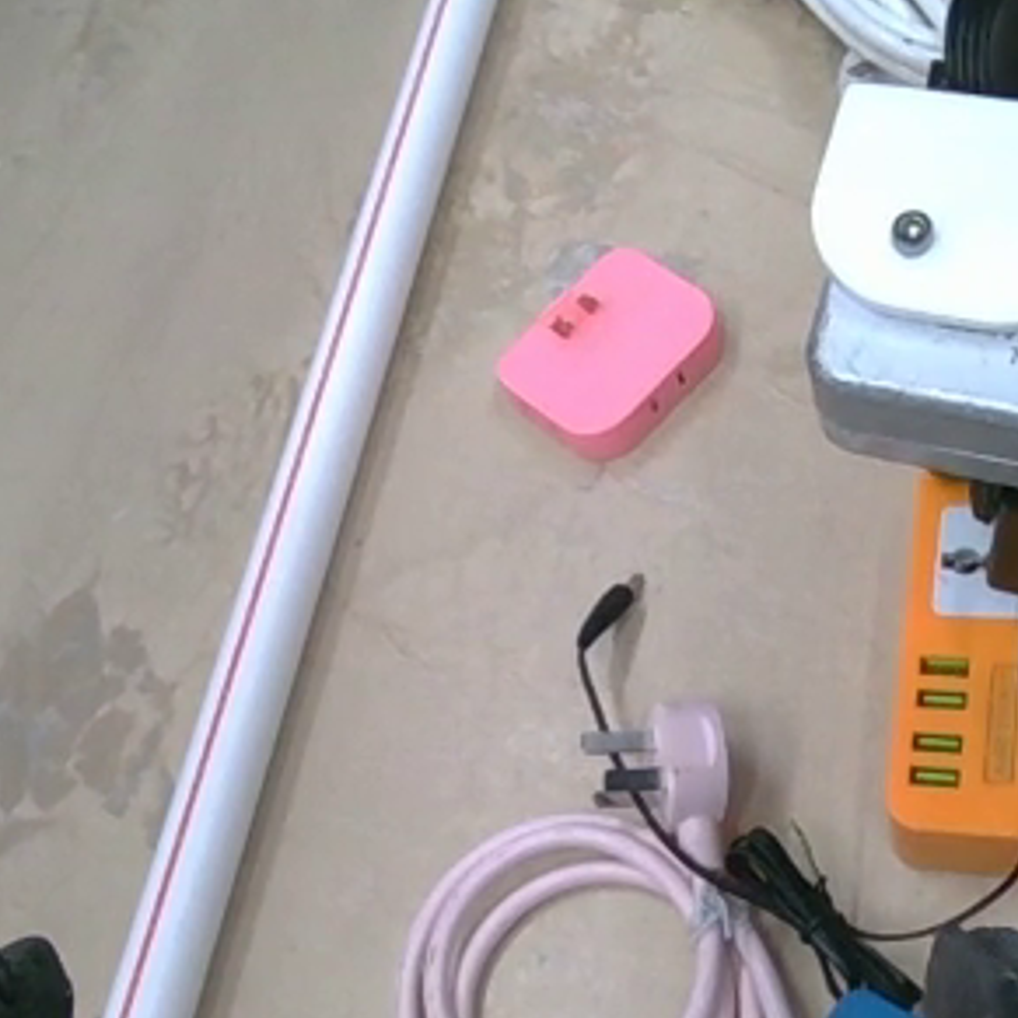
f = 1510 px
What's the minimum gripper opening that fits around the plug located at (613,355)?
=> 6.7 cm.
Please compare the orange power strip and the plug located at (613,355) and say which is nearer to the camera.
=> The orange power strip.
